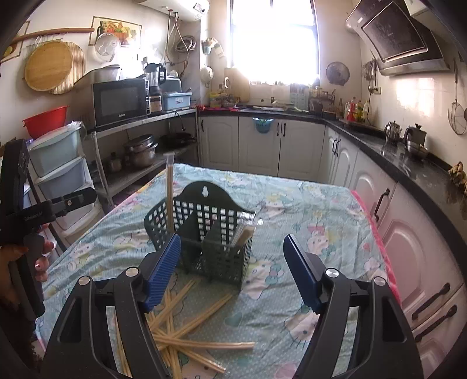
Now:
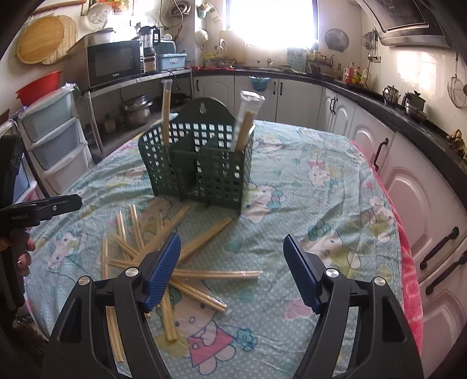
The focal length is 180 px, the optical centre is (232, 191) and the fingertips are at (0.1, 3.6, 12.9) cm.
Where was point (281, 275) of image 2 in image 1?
[273, 345]
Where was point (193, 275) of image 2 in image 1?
[198, 346]
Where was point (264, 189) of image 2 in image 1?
[264, 263]
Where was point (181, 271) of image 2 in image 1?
[189, 342]
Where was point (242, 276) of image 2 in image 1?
[240, 347]
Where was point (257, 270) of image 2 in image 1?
[253, 341]
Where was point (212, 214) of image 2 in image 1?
[214, 289]
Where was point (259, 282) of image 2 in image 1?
[254, 351]
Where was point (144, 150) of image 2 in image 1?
[150, 231]
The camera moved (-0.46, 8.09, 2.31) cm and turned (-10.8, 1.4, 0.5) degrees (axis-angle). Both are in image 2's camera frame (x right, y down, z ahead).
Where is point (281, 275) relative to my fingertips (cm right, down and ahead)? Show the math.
In image 1: (273, 345)
Lens distortion: too large to triangulate
Estimated depth ≈ 20.2 cm
Right of the camera ≈ 6.2 cm
Down from the camera ≈ 10.5 cm
From the fingertips = (right, down, depth) - fingertips = (6.2, 10.5, 20.2) - (0.1, 3.6, 12.9) = (6.1, 6.9, 7.3) cm
Between the fingers? no
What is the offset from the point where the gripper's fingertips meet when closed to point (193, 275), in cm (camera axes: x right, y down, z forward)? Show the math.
In image 1: (198, 346)
Lens distortion: too large to triangulate
Estimated depth ≈ 19.0 cm
Right of the camera ≈ -4.5 cm
Down from the camera ≈ 9.8 cm
From the fingertips = (right, down, depth) - fingertips = (-4.5, 9.8, 19.0) - (0.1, 3.6, 12.9) = (-4.6, 6.2, 6.1) cm
Between the fingers? no
